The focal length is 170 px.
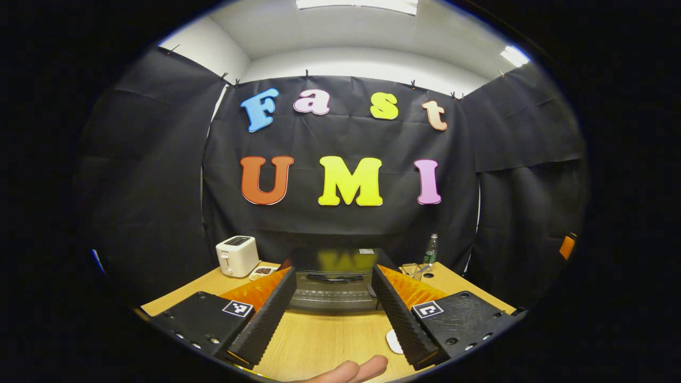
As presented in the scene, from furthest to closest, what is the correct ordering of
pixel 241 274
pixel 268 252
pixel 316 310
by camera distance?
pixel 268 252 → pixel 241 274 → pixel 316 310

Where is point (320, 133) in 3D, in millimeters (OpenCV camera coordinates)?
(-96, -379, 864)

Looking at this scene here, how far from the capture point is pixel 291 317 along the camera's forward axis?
34.1cm

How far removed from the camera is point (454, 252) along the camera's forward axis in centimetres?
77.4

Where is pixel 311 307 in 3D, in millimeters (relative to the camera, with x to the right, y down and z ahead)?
(-73, 356, 373)

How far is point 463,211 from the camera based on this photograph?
2.604 ft

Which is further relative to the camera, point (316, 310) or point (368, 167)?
point (368, 167)

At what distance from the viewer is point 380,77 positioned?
96.9 centimetres

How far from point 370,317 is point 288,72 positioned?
160.4cm

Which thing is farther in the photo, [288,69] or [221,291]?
[288,69]

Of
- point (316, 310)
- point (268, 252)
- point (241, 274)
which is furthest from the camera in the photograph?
point (268, 252)

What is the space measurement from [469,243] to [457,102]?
1181 millimetres

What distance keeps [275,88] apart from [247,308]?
1220 mm

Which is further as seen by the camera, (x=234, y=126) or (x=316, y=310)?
(x=234, y=126)

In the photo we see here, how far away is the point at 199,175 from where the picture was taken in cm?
72.2

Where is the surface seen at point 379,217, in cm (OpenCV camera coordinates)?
(20.1, 12.7, 80.2)

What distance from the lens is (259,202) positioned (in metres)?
0.80

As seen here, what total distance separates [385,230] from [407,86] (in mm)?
1168

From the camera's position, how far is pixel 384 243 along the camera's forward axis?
79.8 cm

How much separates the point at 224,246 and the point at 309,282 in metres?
0.38

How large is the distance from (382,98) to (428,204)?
807mm

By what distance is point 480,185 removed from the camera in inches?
30.76

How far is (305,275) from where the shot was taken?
0.35 metres
